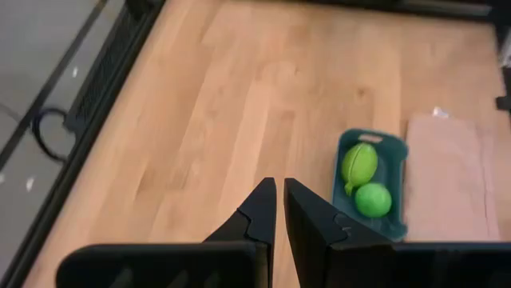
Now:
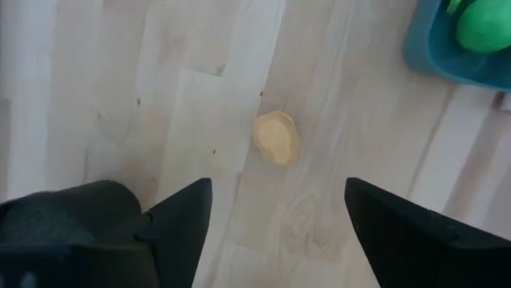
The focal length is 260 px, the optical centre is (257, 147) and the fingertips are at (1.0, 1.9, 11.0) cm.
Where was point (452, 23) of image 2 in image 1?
[352, 200]
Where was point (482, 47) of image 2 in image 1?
[372, 214]
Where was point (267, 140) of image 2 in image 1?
out of view
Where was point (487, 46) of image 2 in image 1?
[374, 214]
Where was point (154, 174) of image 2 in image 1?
out of view
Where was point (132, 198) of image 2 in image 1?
out of view
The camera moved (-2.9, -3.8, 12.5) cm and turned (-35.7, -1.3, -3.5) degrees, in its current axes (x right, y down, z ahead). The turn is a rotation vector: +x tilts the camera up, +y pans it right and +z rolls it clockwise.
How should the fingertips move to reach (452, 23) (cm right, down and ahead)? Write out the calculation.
Match in image 1: (352, 200)
Lens distortion: small
With the camera's turn undone = (352, 200) rotated by (35.7, 1.3, 3.5) degrees = (367, 37)
Parallax in x = 367 - 452 = -85 px
Pixels from centre = 367 - 257 = 110 px
Depth = (focal length * move right - pixels from centre * move ahead) / parallax = (260 * (-2.9) - 110 * 12.5) / (-85) = (-754 - 1375) / (-85) = -2129 / (-85) = 25.0 cm
Right of the camera ≈ 19.0 cm
Down from the camera ≈ -12.1 cm
Offset = (right, down, depth) - fingertips = (19.0, -12.1, 25.0) - (1.0, 1.9, 11.0) = (18.0, -14.0, 14.0) cm
Between the fingers? no
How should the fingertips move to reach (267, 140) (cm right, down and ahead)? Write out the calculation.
Match in image 1: out of view, so can't triangulate
Estimated depth ≈ 25.9 cm
Right of the camera = (x - centre x) * depth / focal length = (267 - 257) * 25.9 / 260 = 1.0 cm
Down from the camera = (y - centre y) * depth / focal length = (140 - 147) * 25.9 / 260 = -0.7 cm
Offset = (right, down, depth) - fingertips = (1.0, -0.7, 25.9) - (1.0, 1.9, 11.0) = (0.0, -2.6, 14.9) cm
Between the fingers? no
